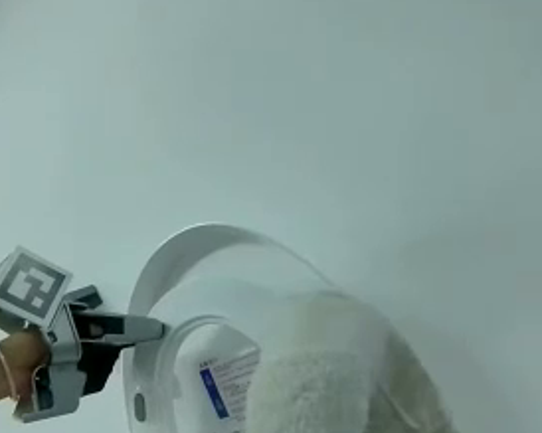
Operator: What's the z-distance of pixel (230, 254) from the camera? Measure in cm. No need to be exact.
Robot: 42
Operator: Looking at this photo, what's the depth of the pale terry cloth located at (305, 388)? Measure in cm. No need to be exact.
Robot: 8
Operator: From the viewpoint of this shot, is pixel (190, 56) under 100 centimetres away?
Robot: Yes.
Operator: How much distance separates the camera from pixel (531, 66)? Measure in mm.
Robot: 432
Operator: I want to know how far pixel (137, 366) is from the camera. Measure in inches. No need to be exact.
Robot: 15
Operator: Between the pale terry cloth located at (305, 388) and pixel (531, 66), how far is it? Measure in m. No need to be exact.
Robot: 0.67
